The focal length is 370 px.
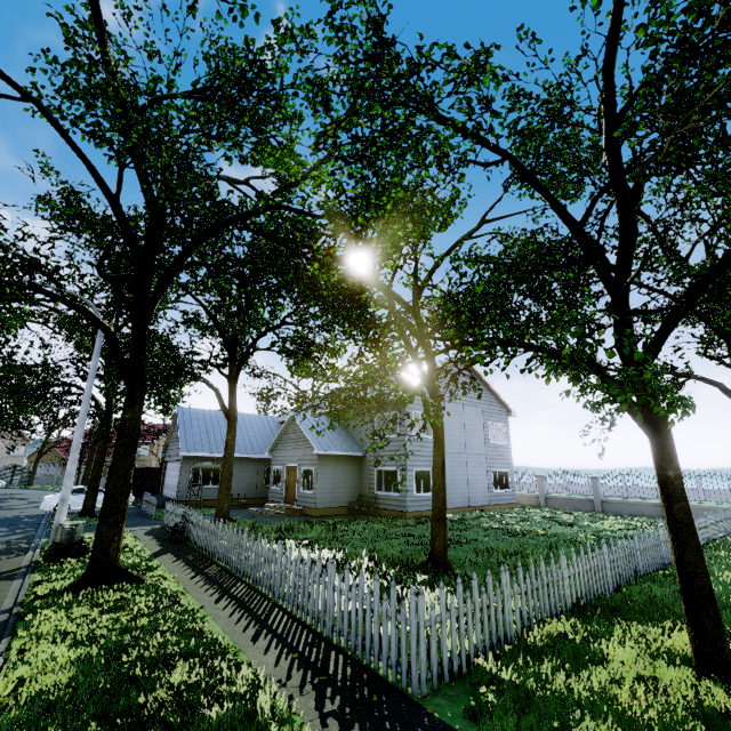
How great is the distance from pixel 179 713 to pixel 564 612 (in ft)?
21.0

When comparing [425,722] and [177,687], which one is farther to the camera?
[177,687]

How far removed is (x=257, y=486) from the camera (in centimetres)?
2583

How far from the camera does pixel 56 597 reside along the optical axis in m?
7.62

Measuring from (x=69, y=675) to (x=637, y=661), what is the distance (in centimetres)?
754

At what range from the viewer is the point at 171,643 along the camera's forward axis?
18.5 feet

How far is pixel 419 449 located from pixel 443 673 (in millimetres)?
15020

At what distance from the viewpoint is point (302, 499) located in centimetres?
2055

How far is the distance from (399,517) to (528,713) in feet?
47.4

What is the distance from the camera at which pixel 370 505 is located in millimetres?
20422

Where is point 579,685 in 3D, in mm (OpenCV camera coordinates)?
(2653, 3968, 4527)

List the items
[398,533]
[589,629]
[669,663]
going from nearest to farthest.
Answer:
[669,663]
[589,629]
[398,533]

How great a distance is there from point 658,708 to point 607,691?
0.48m

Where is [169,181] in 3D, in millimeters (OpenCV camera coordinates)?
(-4101, -3862, 7652)

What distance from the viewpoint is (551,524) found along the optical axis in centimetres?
1664

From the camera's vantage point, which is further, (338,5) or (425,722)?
(338,5)

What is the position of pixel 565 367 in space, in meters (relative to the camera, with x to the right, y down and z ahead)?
(2.46, 0.02, 4.49)

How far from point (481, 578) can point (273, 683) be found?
17.9 ft

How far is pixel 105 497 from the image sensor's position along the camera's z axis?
8844 mm

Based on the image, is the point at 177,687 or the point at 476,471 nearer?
the point at 177,687

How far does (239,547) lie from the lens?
9.51 m

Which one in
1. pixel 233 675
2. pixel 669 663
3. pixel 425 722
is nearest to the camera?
pixel 425 722

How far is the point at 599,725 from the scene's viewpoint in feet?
12.8
